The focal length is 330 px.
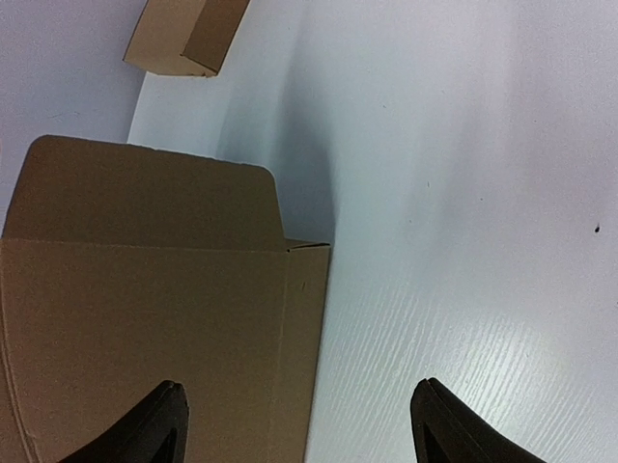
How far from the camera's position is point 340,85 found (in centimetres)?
28.3

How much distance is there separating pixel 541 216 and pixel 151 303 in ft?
0.838

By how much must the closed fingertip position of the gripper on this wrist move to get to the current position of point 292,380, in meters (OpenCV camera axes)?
(-0.008, 0.072, 0.166)

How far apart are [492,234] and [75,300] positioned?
0.874 ft

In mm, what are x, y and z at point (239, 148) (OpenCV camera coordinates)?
(-70, -95, 362)

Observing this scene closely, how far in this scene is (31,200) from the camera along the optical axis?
0.138 m

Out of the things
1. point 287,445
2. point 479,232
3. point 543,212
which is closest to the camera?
point 543,212

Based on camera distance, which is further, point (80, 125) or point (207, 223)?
point (80, 125)

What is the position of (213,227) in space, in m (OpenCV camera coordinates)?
(-0.057, -0.003, 0.210)

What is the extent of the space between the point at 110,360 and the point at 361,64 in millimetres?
304

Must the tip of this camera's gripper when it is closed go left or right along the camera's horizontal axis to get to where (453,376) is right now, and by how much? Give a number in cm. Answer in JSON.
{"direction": "right", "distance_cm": 11.1}

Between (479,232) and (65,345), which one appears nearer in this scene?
(65,345)

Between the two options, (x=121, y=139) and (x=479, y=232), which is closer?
(x=479, y=232)

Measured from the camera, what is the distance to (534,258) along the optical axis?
18.2cm

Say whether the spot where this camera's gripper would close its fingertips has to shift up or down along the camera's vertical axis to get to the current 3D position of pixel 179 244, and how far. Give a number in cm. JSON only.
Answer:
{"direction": "up", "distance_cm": 4.5}

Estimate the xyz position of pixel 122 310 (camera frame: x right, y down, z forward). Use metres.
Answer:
(-0.107, 0.047, 0.175)

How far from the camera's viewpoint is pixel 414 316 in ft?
0.765

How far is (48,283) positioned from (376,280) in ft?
0.744

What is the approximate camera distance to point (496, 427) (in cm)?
18.4

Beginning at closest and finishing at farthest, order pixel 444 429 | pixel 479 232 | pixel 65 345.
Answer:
pixel 444 429 → pixel 65 345 → pixel 479 232

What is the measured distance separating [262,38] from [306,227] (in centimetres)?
24.4

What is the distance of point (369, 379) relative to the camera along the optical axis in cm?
25.2

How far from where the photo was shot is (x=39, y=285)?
0.142 m

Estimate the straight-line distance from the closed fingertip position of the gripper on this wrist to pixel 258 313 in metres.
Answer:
0.139

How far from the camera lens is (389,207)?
0.822ft

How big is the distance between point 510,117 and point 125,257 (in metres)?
0.268

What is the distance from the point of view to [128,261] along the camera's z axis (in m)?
0.175
